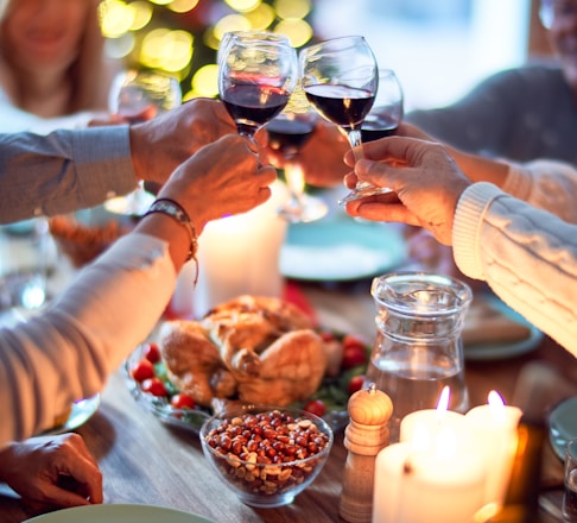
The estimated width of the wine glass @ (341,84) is 0.10 meters.
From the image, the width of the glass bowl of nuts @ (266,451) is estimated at 0.16 meters.
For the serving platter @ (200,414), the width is 0.30 meters.
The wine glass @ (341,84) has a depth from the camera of 1.67 meters.
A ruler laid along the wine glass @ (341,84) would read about 0.21 meters.
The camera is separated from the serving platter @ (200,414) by 1.75 meters.
